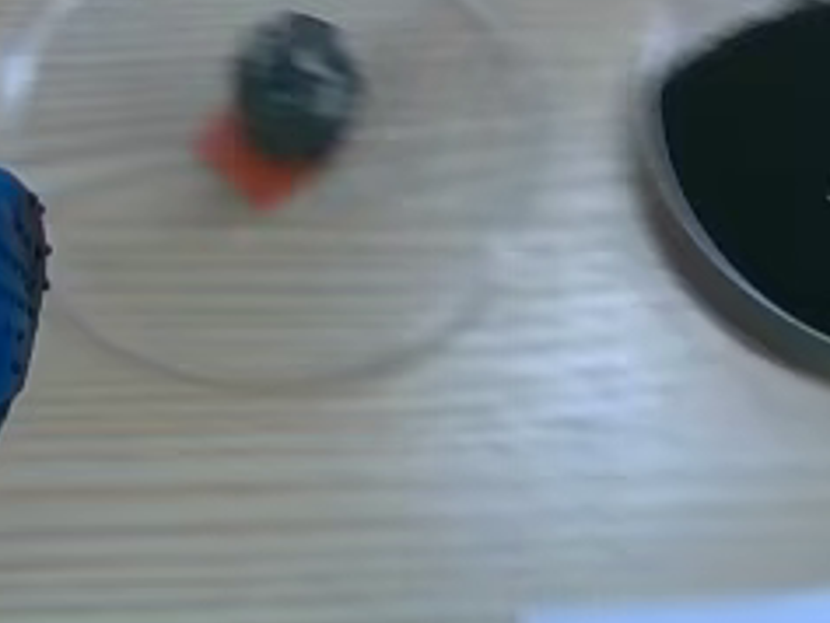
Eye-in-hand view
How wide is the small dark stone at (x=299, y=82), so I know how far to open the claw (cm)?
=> 2.0 cm
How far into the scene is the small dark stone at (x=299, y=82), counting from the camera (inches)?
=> 8.5 in
